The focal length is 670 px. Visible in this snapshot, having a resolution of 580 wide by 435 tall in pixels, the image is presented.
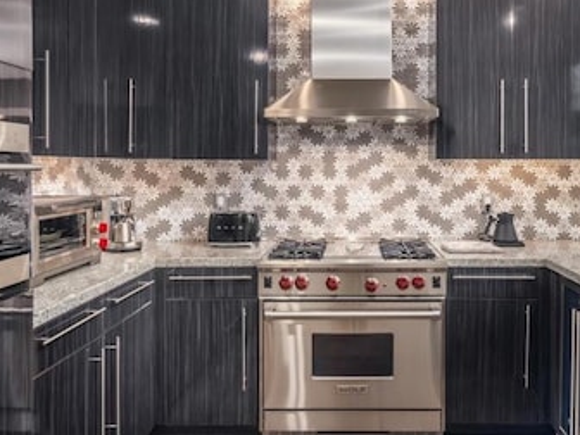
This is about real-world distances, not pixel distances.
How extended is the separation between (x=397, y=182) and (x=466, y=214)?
0.45 m

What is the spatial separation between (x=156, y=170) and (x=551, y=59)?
2.29 metres

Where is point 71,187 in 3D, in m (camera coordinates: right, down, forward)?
(-1.17, -0.16, 3.75)

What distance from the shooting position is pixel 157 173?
3988 millimetres

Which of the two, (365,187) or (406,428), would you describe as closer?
(406,428)

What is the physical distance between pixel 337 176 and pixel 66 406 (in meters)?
2.06

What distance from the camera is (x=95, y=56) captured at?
10.6 ft

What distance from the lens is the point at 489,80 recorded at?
3.40 m

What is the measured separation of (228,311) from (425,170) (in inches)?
55.2

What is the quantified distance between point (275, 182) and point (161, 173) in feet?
2.18

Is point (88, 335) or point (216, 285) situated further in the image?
point (216, 285)

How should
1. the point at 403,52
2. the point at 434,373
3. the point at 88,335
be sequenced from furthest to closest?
the point at 403,52 → the point at 434,373 → the point at 88,335

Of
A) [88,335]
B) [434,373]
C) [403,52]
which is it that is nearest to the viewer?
[88,335]

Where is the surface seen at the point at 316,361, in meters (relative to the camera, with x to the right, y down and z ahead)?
(0.14, 0.71, 3.28)

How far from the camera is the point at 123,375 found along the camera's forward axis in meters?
2.89

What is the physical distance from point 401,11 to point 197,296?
1.97 metres

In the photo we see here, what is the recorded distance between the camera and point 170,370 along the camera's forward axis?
11.0 feet

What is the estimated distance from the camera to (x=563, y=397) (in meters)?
2.91

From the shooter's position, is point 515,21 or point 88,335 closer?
point 88,335

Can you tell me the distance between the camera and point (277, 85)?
12.7ft

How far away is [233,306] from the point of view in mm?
3330

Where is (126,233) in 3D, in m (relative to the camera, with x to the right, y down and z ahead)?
(-0.85, 0.08, 3.61)

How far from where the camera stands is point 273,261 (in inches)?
128
